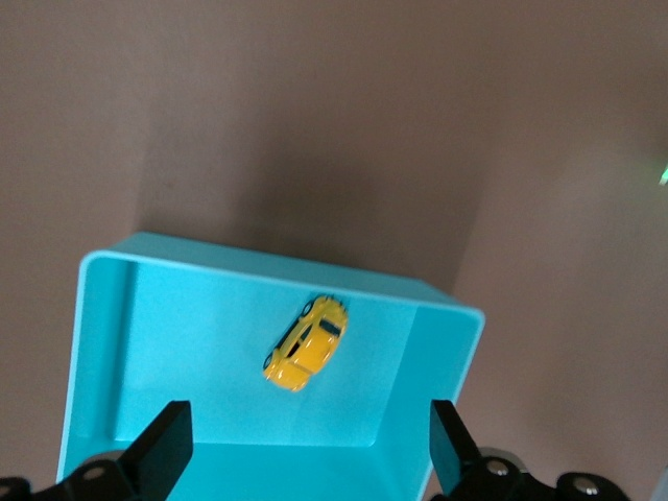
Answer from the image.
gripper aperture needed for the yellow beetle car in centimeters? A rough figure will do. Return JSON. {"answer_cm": 5}
